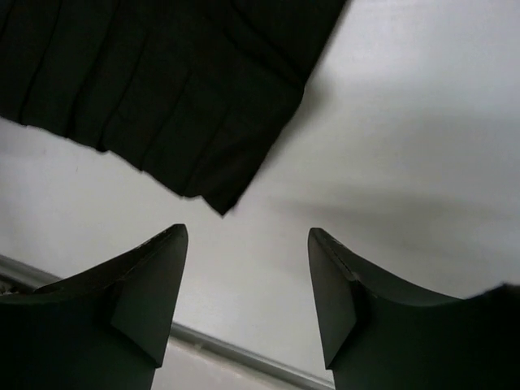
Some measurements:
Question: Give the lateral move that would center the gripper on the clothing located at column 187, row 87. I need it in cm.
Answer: Looks like 5.1 cm left.

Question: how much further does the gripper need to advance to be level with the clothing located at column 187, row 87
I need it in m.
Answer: Something like 0.141 m.

